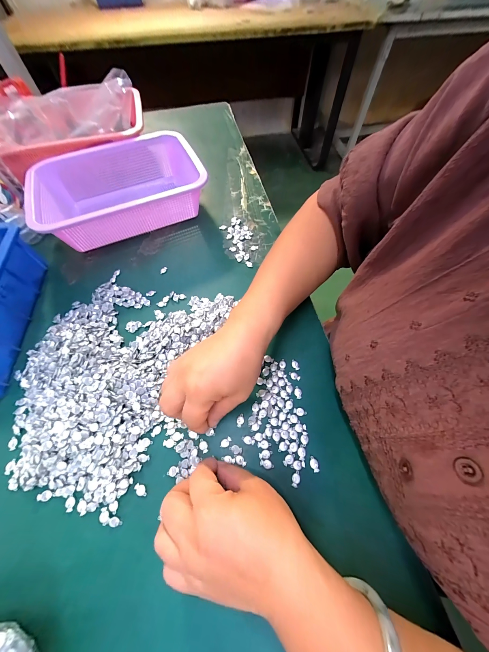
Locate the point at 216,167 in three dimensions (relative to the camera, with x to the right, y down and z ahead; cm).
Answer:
(-5.9, -34.0, 49.8)

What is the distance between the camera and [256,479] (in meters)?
0.198

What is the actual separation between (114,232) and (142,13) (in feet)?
5.027

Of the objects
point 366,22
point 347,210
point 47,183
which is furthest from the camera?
point 366,22

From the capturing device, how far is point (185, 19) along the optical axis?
3.656ft

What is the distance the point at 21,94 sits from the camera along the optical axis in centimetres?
43.1

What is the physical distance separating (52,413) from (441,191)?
0.398 m

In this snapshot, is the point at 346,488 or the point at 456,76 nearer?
the point at 456,76

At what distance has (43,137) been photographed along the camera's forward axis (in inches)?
19.21

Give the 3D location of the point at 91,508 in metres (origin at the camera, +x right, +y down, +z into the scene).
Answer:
(-0.150, 0.178, 0.227)

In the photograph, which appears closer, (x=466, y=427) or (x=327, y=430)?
(x=466, y=427)

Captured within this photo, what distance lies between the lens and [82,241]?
361 mm

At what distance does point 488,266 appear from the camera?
5.52 inches

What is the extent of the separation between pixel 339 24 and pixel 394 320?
1.654 metres

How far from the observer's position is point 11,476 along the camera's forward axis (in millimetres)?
243

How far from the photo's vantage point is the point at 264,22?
1.040 meters

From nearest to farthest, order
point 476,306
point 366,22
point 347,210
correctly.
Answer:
point 476,306, point 347,210, point 366,22

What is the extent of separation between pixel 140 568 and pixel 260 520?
140 mm

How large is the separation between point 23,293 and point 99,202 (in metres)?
0.229

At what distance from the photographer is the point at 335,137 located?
183.8 centimetres

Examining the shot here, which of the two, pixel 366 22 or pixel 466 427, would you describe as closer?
pixel 466 427

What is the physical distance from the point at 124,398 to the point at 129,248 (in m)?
0.260

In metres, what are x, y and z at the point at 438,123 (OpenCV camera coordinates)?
(0.132, -0.138, 0.158)
